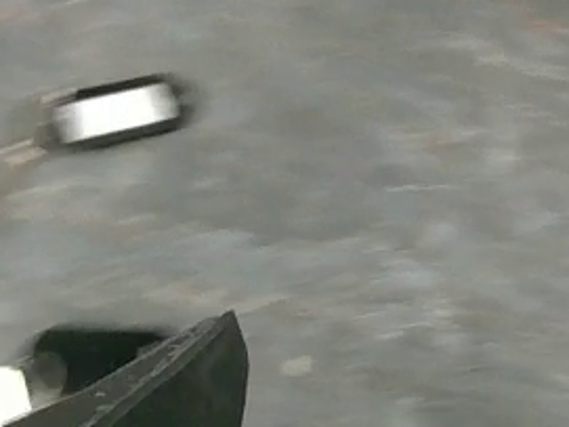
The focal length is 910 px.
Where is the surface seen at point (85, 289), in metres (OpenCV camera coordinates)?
(-0.060, 0.024, 0.304)

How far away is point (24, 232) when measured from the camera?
1.018 ft

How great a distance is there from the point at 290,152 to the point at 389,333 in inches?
2.89

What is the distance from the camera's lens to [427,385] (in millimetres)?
297

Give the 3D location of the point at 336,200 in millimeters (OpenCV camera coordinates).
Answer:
(19, -4, 321)

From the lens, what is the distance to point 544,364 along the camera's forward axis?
0.988ft

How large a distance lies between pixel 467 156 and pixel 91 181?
0.130m

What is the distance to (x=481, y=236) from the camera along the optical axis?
1.047ft

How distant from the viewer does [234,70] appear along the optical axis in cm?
33.9

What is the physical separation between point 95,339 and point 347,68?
0.430 feet

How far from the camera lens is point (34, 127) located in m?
0.325

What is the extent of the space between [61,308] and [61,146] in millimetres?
56

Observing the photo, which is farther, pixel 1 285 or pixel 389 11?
pixel 389 11

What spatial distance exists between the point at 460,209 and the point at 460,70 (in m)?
0.059

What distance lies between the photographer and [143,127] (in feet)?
1.064

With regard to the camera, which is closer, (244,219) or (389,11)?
(244,219)

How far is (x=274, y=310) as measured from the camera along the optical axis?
0.304 metres

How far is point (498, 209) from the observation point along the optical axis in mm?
324

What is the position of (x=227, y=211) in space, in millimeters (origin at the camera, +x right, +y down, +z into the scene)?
(-17, -1, 317)

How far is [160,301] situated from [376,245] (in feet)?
0.241
